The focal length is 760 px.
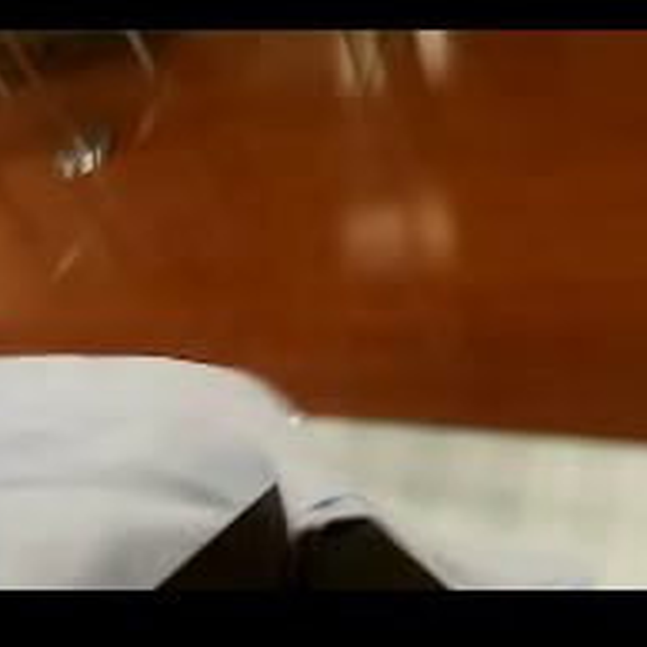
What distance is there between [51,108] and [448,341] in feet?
3.072

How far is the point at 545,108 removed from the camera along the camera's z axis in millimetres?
968

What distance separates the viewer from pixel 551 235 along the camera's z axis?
2.768 feet

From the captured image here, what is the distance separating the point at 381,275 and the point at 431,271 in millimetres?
58

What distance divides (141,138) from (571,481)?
2.824 feet

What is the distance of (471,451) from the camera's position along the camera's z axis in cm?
72.1

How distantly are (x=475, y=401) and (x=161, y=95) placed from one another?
2.673ft

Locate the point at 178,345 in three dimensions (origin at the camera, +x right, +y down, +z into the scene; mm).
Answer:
(-175, 26, 914)

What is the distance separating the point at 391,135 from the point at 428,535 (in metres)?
0.560

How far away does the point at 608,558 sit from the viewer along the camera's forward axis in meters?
0.631

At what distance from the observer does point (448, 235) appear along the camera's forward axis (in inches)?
35.02

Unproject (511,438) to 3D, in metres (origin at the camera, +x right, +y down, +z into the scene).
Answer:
(0.175, 0.107, 0.714)

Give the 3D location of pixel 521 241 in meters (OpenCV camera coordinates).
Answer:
(0.217, -0.089, 0.851)

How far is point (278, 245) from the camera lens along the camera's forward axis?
0.970 m

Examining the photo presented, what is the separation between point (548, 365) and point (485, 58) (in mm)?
507

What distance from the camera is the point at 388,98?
108.0cm

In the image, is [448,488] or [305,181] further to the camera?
[305,181]

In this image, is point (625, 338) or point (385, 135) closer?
point (625, 338)

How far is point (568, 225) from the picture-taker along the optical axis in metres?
0.845

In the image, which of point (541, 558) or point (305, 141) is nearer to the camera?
point (541, 558)

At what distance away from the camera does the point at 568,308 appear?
78.0 centimetres
